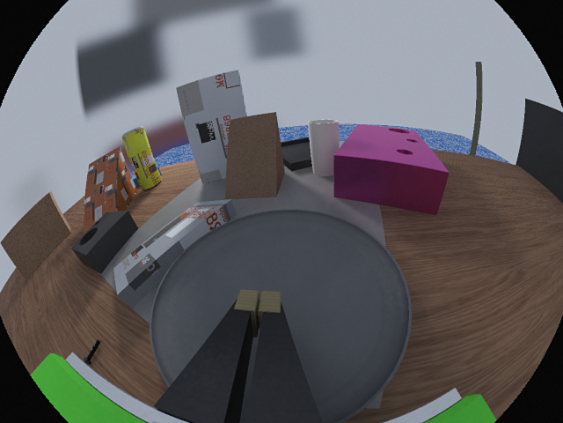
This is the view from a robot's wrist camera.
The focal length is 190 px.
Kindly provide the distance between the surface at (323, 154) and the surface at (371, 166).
~3.2 in
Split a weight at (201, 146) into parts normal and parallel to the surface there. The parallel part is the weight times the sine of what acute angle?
~90°
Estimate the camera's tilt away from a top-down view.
~56°
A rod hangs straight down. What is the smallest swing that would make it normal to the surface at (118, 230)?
~90°
